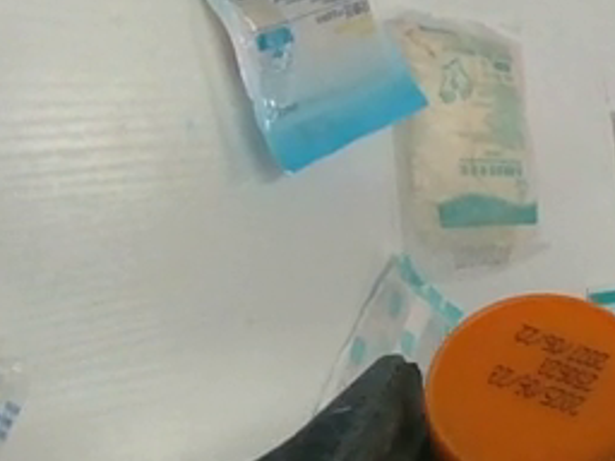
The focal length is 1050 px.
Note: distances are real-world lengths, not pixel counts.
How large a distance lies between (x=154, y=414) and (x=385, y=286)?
0.124m

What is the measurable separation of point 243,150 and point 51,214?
0.269ft

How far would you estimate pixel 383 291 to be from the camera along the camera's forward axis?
1.527 feet

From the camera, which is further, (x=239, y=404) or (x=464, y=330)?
(x=239, y=404)

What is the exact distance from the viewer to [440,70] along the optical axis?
1.580ft

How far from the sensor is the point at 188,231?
0.403 metres

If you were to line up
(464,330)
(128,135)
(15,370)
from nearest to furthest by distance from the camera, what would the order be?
(464,330)
(15,370)
(128,135)

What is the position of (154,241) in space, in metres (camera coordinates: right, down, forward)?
(-0.051, 0.004, 0.394)

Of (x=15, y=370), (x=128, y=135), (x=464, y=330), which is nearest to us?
(x=464, y=330)

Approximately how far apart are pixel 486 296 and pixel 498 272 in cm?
1.5

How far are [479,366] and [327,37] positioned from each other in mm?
322

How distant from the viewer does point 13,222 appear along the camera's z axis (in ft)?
1.189

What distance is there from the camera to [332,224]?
0.449 m

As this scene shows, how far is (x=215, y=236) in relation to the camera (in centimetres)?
41.2

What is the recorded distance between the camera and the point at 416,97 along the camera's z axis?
1.545 ft

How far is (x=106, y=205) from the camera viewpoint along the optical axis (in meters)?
0.383

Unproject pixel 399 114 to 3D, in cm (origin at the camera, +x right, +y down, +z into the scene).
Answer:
(4.1, -5.1, 46.3)

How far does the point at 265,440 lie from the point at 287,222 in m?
0.087

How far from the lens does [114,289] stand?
382 millimetres

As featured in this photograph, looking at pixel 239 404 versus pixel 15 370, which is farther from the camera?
pixel 239 404

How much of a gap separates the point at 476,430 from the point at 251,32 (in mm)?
314

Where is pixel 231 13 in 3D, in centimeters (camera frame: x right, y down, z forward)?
(-2.6, -8.1, 41.3)
